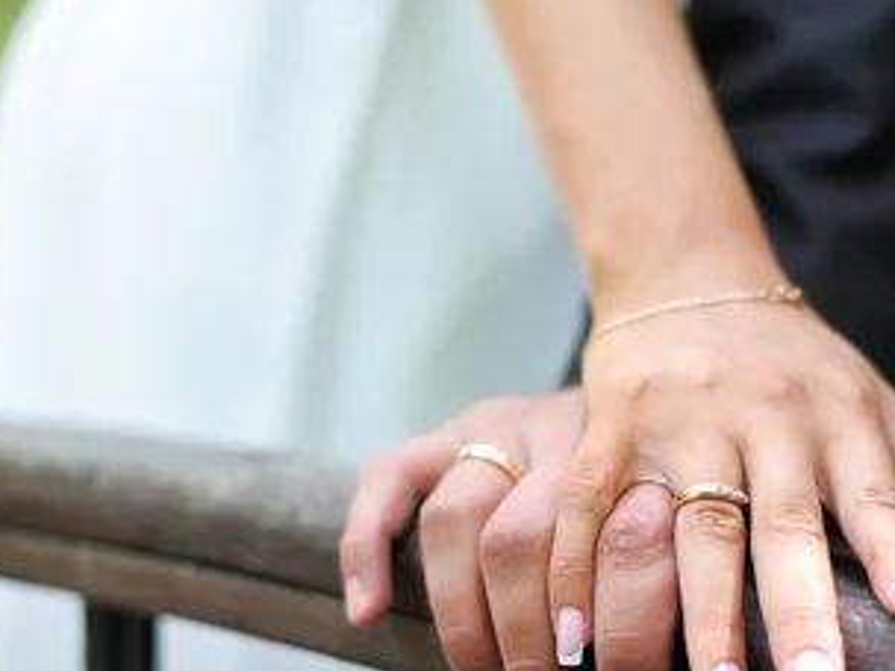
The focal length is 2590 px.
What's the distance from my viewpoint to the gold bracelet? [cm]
69 centimetres
